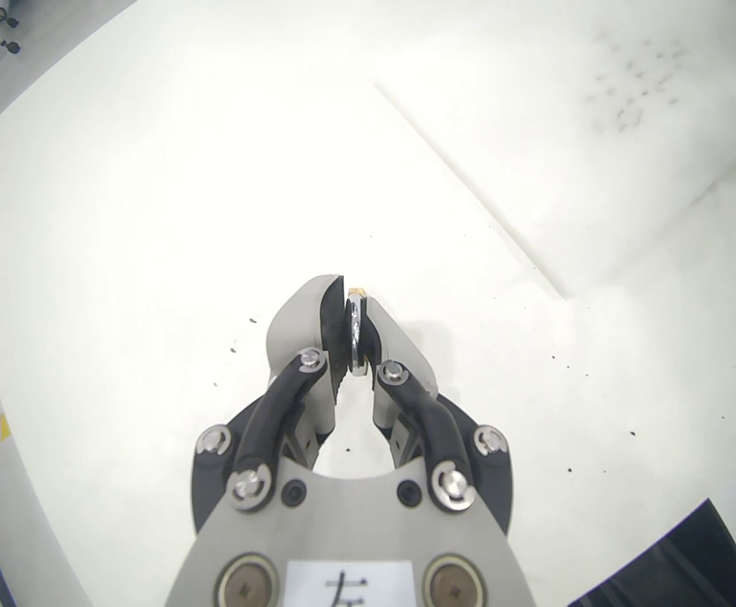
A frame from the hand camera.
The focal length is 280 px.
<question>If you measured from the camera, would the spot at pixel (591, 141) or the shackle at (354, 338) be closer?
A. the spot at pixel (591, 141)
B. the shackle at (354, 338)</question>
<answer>B</answer>
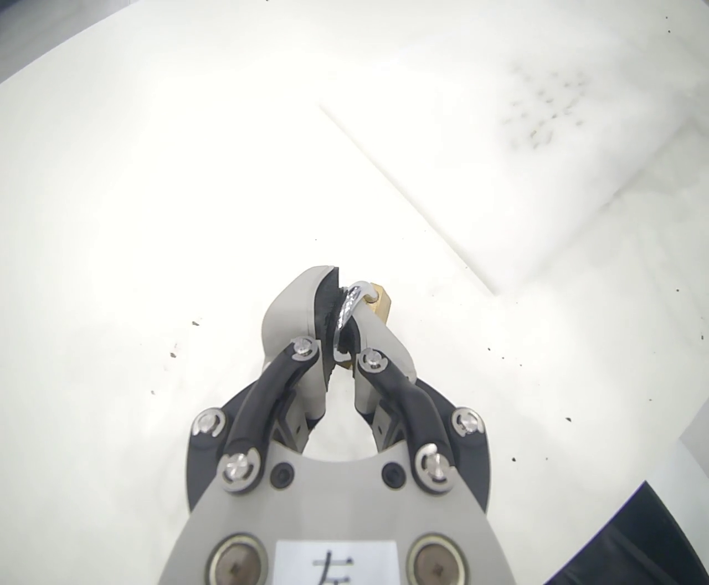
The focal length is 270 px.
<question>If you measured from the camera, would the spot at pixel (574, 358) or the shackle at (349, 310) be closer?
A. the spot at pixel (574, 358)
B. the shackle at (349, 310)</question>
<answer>B</answer>
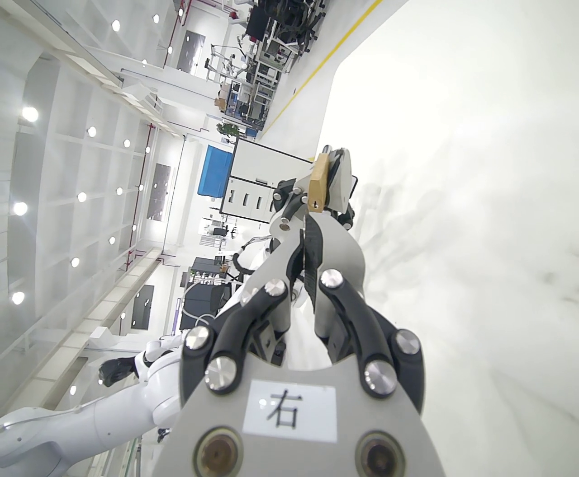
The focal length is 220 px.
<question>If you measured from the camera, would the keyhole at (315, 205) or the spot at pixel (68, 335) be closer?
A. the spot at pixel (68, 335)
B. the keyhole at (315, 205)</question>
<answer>B</answer>
